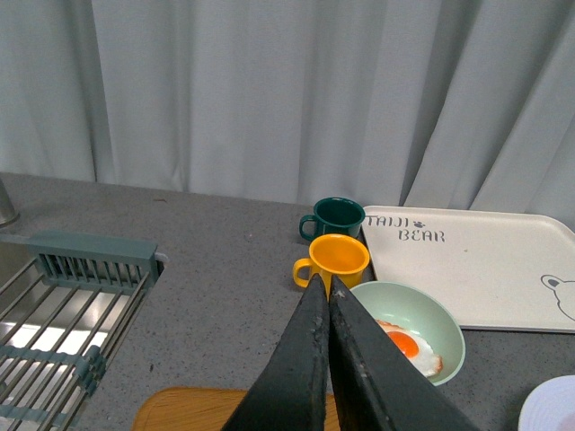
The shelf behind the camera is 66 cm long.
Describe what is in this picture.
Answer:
A dark gripper reaches over a grey surface holding two mugs, a pale bowl with a fried egg in it, a cream tray, a dish rack and a brown board.
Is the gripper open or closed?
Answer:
It looks closed.
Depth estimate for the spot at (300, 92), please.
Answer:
564 millimetres.
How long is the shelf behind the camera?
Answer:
The shelf behind the camera is 66 cm long.
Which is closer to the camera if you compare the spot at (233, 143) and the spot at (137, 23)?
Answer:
The spot at (137, 23).
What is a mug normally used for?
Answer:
A mug is normally used for drinking hot drinks such as coffee or tea.
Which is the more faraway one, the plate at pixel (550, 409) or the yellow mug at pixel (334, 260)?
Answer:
The yellow mug.
